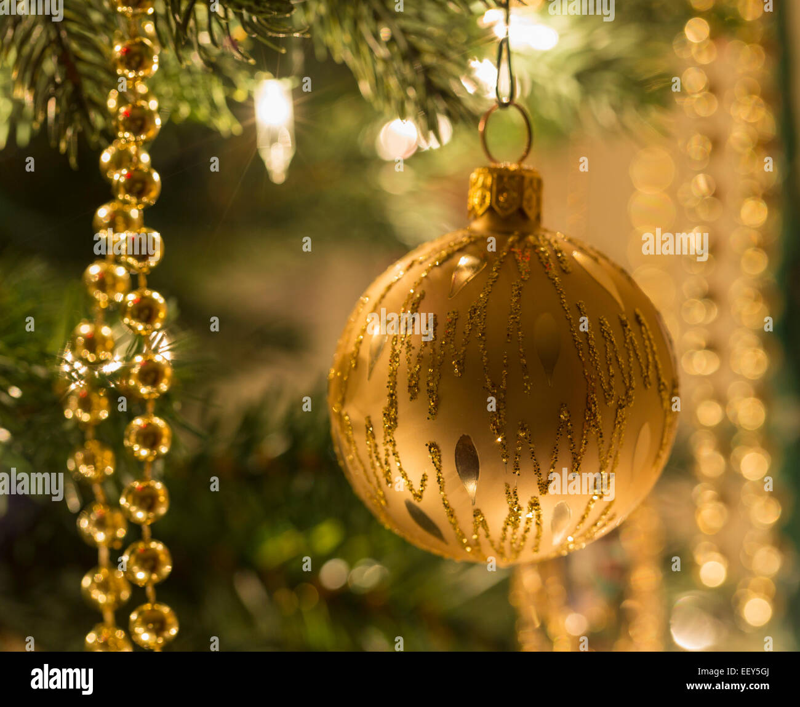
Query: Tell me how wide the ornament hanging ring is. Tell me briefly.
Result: Something like 0.010 metres.
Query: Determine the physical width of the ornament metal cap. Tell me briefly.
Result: Just about 0.013 metres.
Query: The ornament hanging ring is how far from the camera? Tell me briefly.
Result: Its depth is about 0.207 metres.
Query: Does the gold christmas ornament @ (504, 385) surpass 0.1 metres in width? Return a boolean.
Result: false
